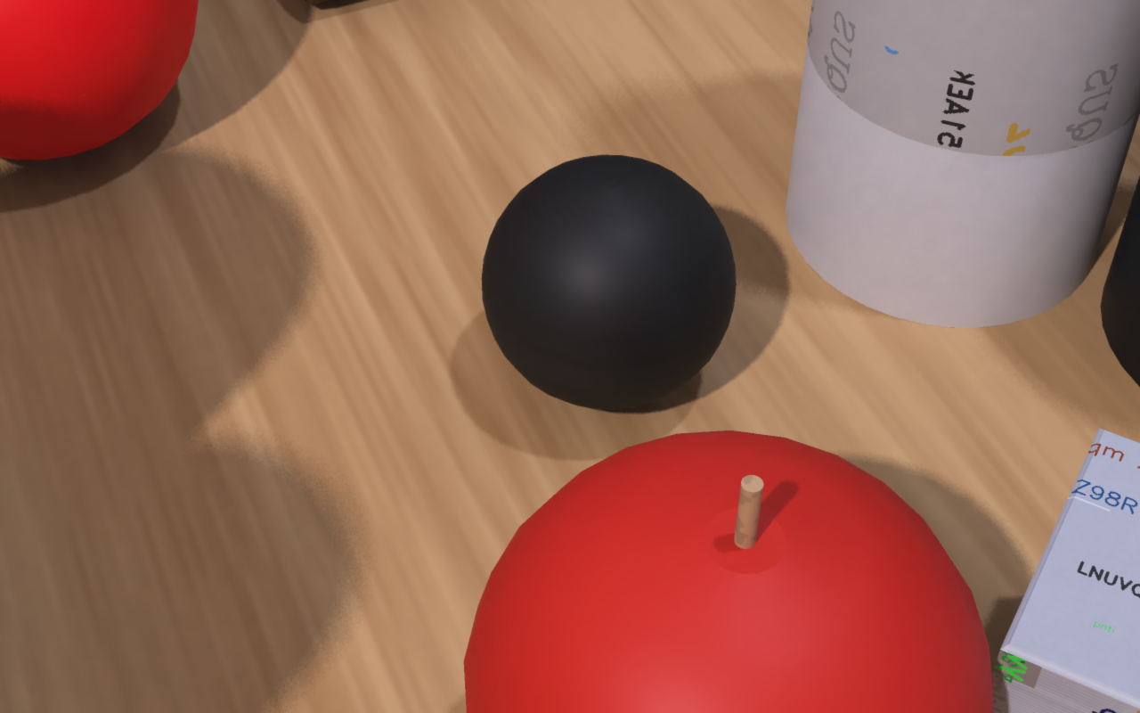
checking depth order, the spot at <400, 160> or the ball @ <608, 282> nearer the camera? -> ball @ <608, 282>
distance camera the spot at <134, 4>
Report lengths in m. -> 0.31
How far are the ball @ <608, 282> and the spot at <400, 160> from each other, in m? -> 0.09
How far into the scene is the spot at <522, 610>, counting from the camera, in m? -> 0.20
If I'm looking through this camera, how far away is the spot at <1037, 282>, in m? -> 0.30
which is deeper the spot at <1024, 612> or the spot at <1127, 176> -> spot at <1127, 176>
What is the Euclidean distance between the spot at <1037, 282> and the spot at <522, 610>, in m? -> 0.14
